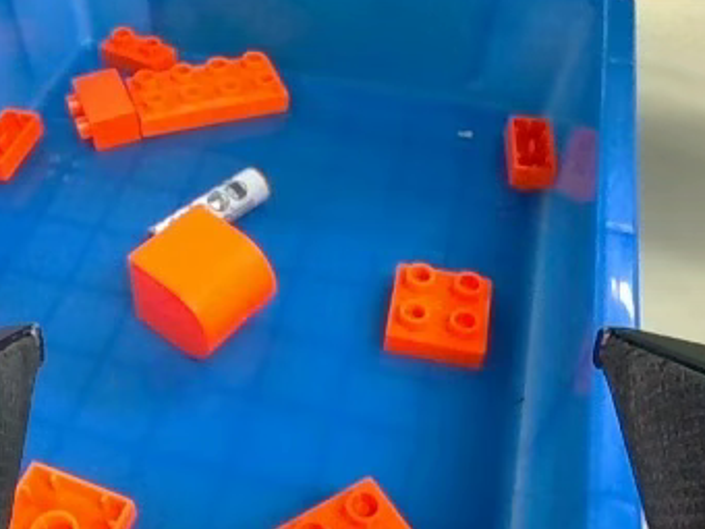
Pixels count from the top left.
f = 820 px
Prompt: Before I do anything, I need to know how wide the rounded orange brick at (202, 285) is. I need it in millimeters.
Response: about 40 mm

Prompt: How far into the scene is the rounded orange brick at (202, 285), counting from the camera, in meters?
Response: about 0.239 m

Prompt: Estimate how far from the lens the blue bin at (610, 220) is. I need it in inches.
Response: about 8.1 in

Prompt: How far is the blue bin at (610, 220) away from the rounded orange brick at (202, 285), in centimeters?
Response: about 11.2 cm

